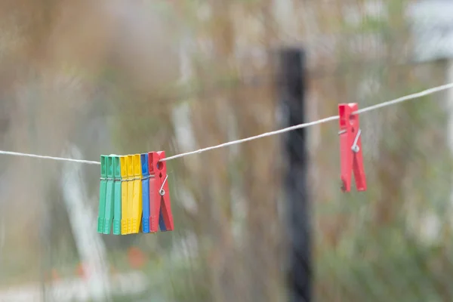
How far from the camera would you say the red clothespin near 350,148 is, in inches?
28.7
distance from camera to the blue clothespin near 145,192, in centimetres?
69.0
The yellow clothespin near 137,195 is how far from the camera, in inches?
27.0
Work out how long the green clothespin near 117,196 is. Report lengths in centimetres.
6.8
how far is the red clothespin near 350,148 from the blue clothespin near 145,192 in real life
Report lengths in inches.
7.7
